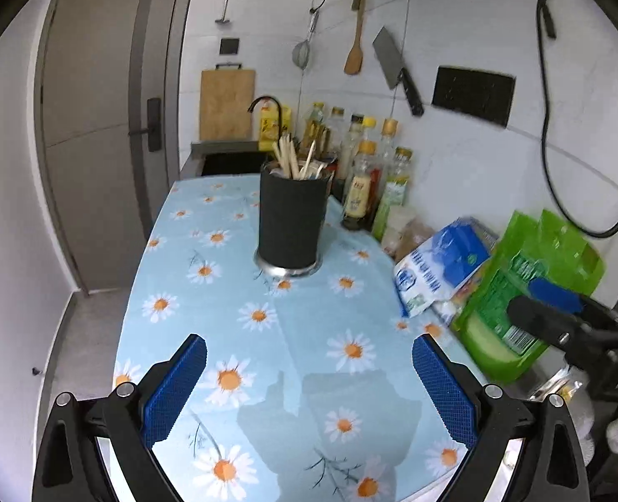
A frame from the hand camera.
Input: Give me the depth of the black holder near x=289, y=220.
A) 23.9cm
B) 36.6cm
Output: B
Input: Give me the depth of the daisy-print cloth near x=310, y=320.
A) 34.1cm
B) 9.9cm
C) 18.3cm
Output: A
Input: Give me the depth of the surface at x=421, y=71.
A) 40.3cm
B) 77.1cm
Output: A
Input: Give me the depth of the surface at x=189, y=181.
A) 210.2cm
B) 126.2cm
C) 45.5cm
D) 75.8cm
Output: D
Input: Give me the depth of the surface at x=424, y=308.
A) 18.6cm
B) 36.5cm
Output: B
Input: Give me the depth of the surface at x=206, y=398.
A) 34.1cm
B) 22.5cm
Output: B
